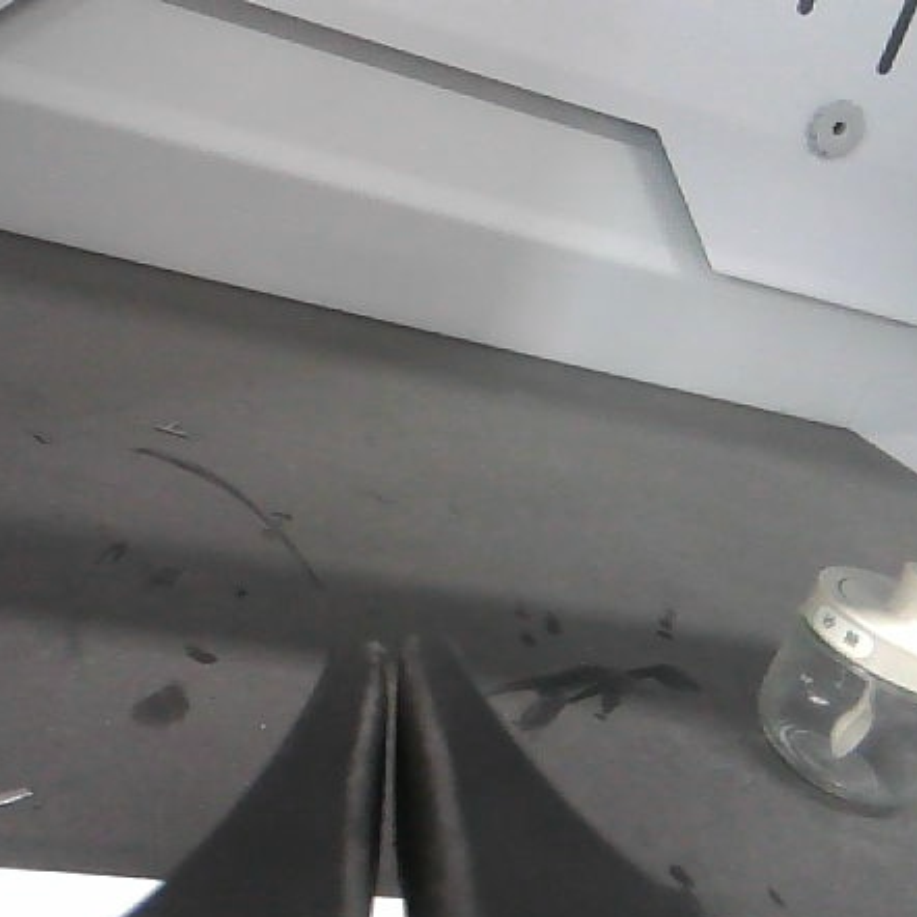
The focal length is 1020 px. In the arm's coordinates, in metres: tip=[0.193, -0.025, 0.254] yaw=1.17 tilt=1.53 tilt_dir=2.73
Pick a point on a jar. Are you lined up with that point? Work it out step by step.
Jar: at (882, 675)
Where the gripper would land if it went straight down: below the image
Offset right in the image ≈ 0.245 m
Offset up in the image ≈ 0.248 m
Image right, in the arm's axes = (cos(yaw), sin(yaw)) = (cos(1.17), sin(1.17)) = (0.390, 0.921)
Image up, in the arm's axes = (-sin(yaw), cos(yaw)) = (-0.921, 0.390)
Move = offset right * image right + offset up * image up = 0.245 * (0.390, 0.921) + 0.248 * (-0.921, 0.390) = (-0.133, 0.322) m
Target = tip + move = (0.193, -0.025) + (-0.133, 0.322) = (0.060, 0.297) m
Length of the move = sqrt((-0.133)^2 + 0.322^2) = 0.348 m
Lined up (within 0.02 m)? 0.348 >= 0.02, so no
